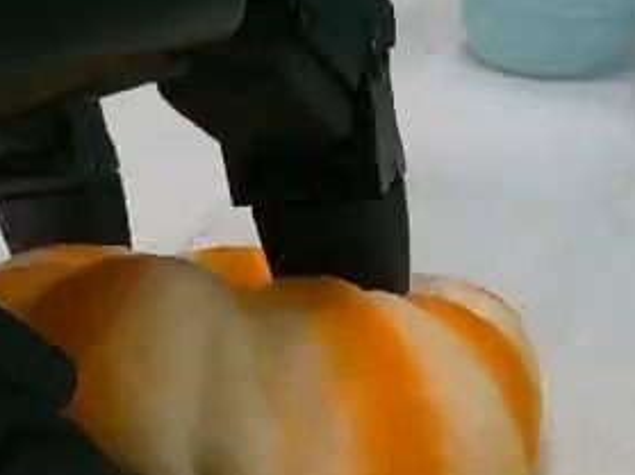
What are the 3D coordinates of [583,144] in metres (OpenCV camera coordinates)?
(0.083, -0.029, 0.288)

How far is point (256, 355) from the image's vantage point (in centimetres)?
11.9

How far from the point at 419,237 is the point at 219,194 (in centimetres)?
6.2

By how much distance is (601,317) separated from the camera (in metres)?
0.20

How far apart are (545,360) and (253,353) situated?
9.1cm

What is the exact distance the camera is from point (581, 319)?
7.99 inches

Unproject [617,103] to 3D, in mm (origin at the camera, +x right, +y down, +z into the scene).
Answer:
(103, -46, 319)

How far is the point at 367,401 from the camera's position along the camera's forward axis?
12.1 centimetres

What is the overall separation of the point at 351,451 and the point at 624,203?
16.1 cm

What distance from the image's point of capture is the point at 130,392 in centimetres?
10.6

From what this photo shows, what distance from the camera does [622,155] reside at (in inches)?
11.05

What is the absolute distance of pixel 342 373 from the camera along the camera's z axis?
121 millimetres

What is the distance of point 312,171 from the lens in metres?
0.14

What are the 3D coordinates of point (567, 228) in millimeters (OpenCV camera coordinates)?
(65, -2, 241)

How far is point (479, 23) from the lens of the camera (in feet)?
1.14

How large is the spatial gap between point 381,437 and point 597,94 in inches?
9.38
